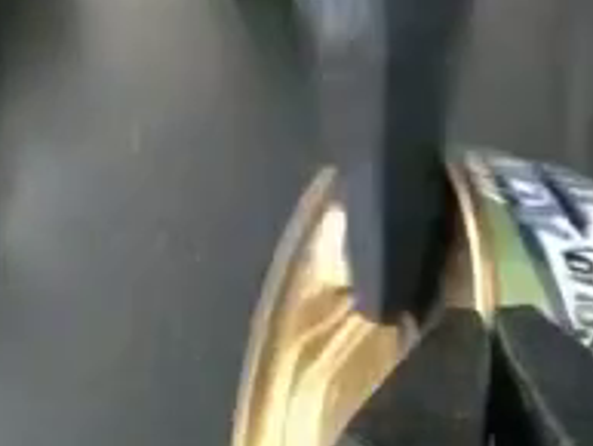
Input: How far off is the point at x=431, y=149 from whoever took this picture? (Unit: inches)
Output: 5.1
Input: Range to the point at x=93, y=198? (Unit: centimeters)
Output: 25.6
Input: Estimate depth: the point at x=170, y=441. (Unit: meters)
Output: 0.214
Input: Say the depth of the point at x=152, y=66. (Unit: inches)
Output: 10.9
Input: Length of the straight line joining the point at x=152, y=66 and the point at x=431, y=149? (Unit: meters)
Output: 0.161
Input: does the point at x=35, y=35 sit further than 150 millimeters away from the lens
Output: Yes.
